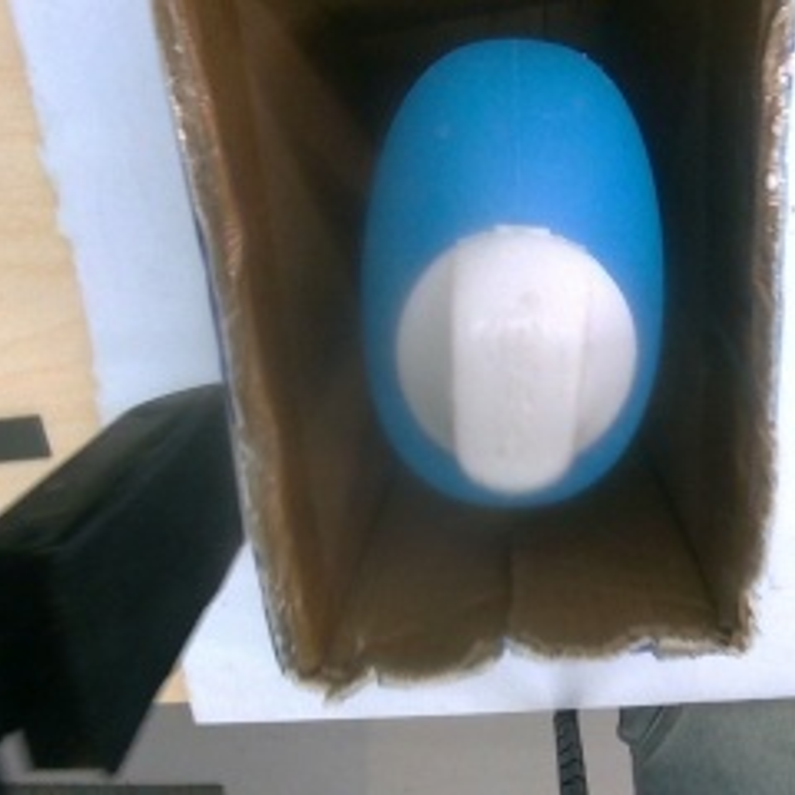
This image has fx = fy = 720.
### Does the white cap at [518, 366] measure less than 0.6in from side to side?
No.

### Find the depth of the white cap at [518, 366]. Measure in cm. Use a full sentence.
The white cap at [518, 366] sits 9.0cm from the camera.

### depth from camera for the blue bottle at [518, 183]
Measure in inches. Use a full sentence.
The camera sees the blue bottle at [518, 183] at a depth of 4.0in.

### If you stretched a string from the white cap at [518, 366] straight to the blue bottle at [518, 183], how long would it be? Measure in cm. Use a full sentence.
Measured in 3D, the distance from the white cap at [518, 366] to the blue bottle at [518, 183] is 2.9cm.

